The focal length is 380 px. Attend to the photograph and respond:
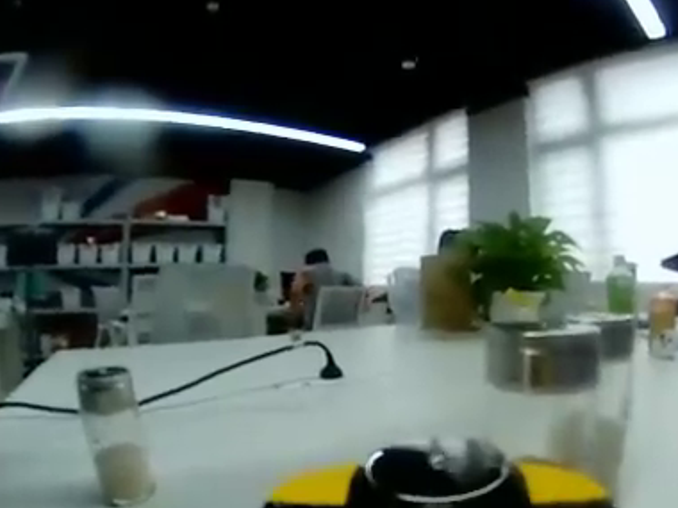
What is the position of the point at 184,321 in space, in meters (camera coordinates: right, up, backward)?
(-0.660, -0.254, -1.454)

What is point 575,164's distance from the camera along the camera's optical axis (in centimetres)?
235.1

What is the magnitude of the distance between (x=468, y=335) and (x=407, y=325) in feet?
1.064

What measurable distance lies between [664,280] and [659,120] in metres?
1.166

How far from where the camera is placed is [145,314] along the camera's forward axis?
230.6 cm

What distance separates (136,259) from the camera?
445.7 centimetres

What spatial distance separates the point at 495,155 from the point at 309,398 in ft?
10.123

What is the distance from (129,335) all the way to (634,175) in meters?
3.608

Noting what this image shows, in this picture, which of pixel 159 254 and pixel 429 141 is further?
pixel 159 254

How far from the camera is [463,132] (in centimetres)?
344.7

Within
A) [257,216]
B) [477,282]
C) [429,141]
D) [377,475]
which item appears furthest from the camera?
[257,216]

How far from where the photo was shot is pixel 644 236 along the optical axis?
1848 millimetres

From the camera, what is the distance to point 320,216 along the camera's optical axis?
5.783 metres

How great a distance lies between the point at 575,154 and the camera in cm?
235.2

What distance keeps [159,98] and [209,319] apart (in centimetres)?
316.4

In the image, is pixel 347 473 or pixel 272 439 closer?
pixel 347 473

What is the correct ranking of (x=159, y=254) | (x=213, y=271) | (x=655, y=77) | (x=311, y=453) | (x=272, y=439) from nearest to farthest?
(x=311, y=453) → (x=272, y=439) → (x=213, y=271) → (x=655, y=77) → (x=159, y=254)

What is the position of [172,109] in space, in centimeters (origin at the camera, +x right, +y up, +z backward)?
(-171.3, 142.0, -322.5)

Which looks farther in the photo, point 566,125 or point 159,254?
point 159,254

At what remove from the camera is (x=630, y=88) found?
193.4 centimetres

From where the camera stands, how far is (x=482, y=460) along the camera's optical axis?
0.092 metres

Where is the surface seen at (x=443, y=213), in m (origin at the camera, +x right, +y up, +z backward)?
(1.020, 0.419, -3.590)

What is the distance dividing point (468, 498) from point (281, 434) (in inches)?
11.79
